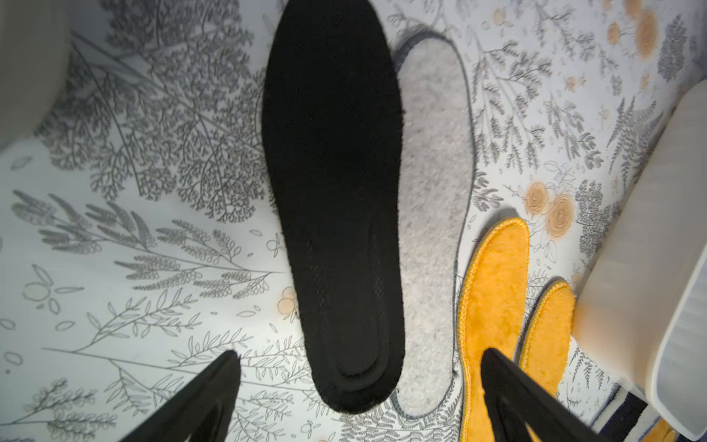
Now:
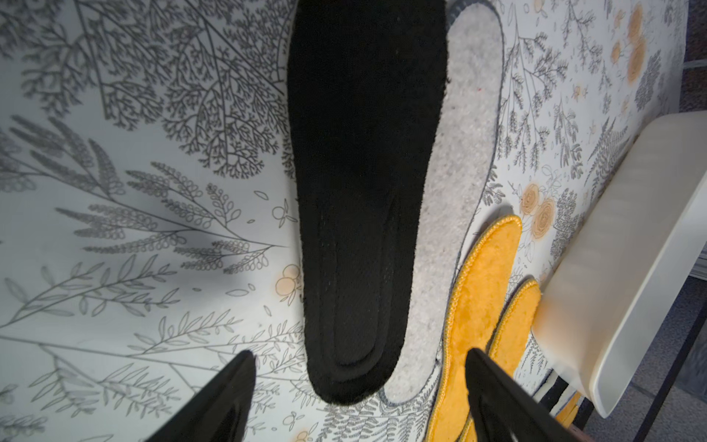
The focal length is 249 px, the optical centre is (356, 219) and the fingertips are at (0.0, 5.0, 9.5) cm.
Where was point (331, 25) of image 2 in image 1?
[292, 94]
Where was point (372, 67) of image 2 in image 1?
[331, 116]
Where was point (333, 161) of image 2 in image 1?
[310, 197]
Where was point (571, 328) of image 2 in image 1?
[616, 330]
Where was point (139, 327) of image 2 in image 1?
[174, 345]
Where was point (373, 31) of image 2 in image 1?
[328, 89]
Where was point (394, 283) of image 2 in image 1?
[386, 296]
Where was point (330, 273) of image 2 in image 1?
[322, 291]
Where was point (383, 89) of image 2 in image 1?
[343, 132]
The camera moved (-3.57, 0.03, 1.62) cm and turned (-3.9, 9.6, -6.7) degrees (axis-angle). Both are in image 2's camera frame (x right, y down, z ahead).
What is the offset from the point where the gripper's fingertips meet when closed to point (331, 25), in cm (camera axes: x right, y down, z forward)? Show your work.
In image 1: (292, 94)
Lens distortion: small
Without the rotation = (292, 94) rotated by (3.9, -9.6, 6.7) degrees = (260, 54)
Shift in x = 260 - 331 = -71 px
Pixels from centre = 260 - 356 = -96 px
Depth = (focal length · move right - pixels from centre · move ahead) / shift = (249 · (-3.57) - (-96) · 1.62) / (-71) = (-888.93 - (-155.52)) / (-71) = -733.41 / (-71) = 10.3 cm
Right of the camera ≈ -1.1 cm
Down from the camera ≈ -7.5 cm
Offset = (right, down, depth) - fingertips = (-1.1, -7.5, 10.3) - (0.0, 5.0, 9.5) = (-1.1, -12.5, 0.8) cm
Is that point where the fingertips would close? no
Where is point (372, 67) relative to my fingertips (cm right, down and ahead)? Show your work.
In image 1: (331, 116)
Lens distortion: small
Without the rotation = (331, 116) rotated by (3.9, -9.6, 6.7) degrees = (300, 87)
Shift in x = 300 - 372 = -72 px
Pixels from centre = 300 - 356 = -56 px
Depth = (focal length · move right - pixels from centre · move ahead) / shift = (249 · (-3.57) - (-56) · 1.62) / (-72) = (-888.93 - (-90.72)) / (-72) = -798.21 / (-72) = 11.1 cm
Right of the camera ≈ 0.7 cm
Down from the camera ≈ -6.4 cm
Offset = (right, down, depth) - fingertips = (0.7, -6.4, 11.1) - (0.0, 5.0, 9.5) = (0.7, -11.4, 1.6) cm
Is that point where the fingertips would close? no
